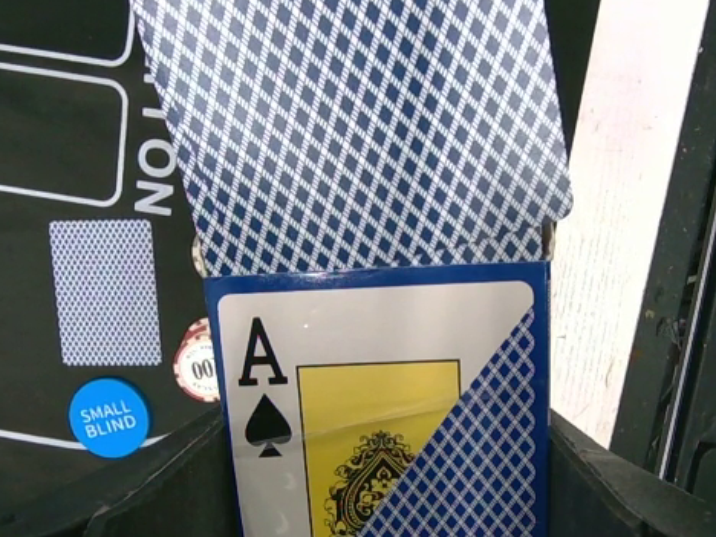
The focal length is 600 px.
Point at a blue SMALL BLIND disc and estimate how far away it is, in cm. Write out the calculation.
Position in the image: (109, 418)
Endpoints: (69, 418), (149, 418)
Size in pixels = 149 - 69 = 80 px
Actual size ~ 5.1 cm
Distance from the camera = focal length * actual size / size in pixels = 600 * 5.1 / 80 = 38.2 cm
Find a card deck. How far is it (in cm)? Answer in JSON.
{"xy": [387, 476], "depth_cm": 11.9}
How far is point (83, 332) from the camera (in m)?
0.37
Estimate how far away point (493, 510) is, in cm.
12.0
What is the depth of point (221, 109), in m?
0.11
